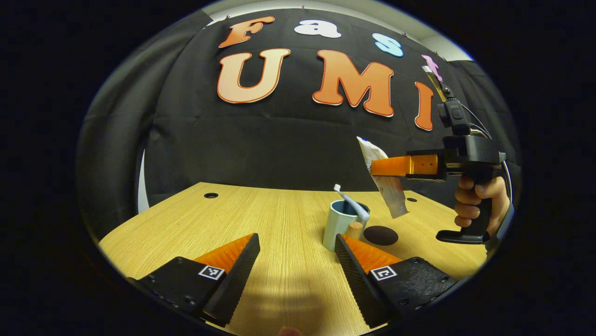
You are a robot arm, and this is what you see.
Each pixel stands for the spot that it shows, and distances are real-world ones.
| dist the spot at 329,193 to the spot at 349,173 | 14 centimeters. |
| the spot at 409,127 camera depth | 54 centimeters. |
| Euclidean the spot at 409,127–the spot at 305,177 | 58 centimeters. |
